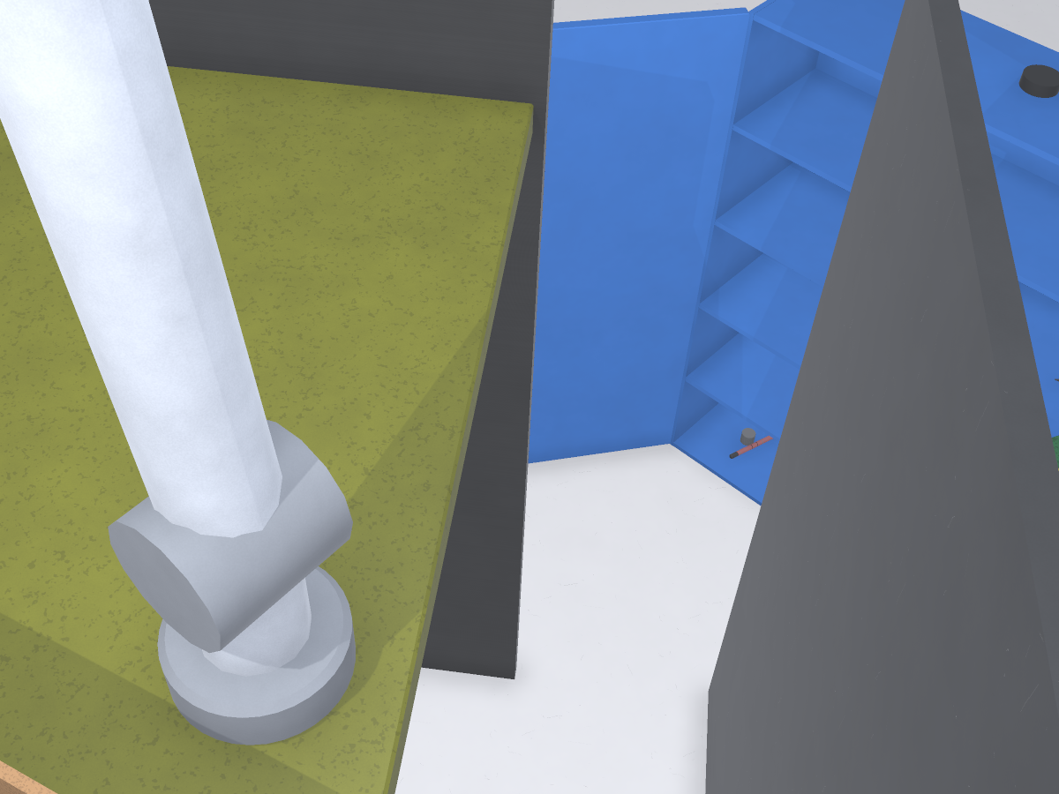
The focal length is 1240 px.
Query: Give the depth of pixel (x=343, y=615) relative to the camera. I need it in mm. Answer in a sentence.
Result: Its depth is about 613 millimeters.
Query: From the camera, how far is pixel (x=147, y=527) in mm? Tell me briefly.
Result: About 508 millimeters.
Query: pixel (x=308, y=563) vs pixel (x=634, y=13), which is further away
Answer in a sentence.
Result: The more distant is pixel (x=634, y=13).
